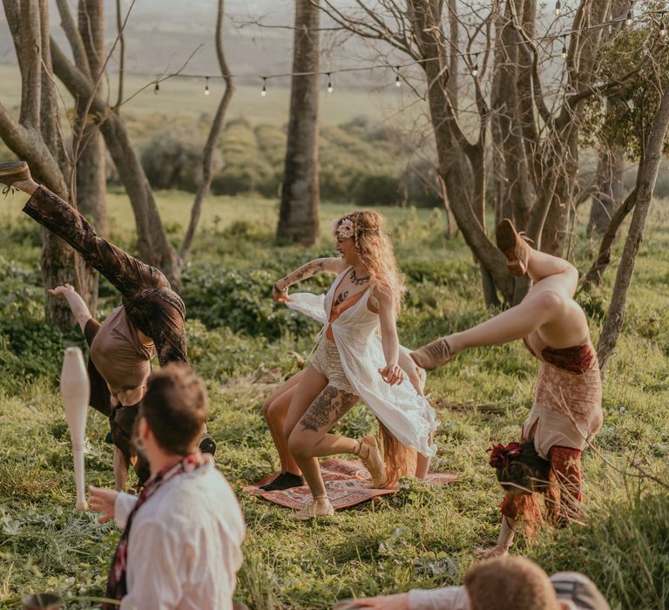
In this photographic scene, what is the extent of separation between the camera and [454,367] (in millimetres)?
8820

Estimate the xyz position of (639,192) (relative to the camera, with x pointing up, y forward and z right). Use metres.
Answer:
(0.92, 7.16, 2.50)

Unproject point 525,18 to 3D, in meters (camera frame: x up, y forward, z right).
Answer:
(3.04, 9.27, 2.03)

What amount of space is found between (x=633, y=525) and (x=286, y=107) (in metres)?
42.4

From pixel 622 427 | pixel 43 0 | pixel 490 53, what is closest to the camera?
pixel 622 427

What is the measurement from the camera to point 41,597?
2895 mm

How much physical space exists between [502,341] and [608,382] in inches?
192

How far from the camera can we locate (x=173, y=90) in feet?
145

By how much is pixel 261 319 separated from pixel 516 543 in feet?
19.4

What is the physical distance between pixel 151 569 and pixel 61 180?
6.28 meters

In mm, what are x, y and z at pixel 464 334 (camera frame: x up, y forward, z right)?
(-116, 3479, 519)

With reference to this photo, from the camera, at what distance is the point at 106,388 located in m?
5.37

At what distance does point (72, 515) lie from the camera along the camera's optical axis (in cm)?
536

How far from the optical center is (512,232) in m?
4.09

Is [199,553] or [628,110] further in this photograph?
[628,110]

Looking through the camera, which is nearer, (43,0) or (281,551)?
(281,551)

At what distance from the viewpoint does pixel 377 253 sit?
5527 millimetres

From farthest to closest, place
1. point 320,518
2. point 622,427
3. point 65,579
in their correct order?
point 622,427 > point 320,518 > point 65,579

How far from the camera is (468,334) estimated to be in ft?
11.4

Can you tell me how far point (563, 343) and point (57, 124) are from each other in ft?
21.5

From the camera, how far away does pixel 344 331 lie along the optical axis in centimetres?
569

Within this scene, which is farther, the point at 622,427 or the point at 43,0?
the point at 43,0

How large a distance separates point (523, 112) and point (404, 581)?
624cm
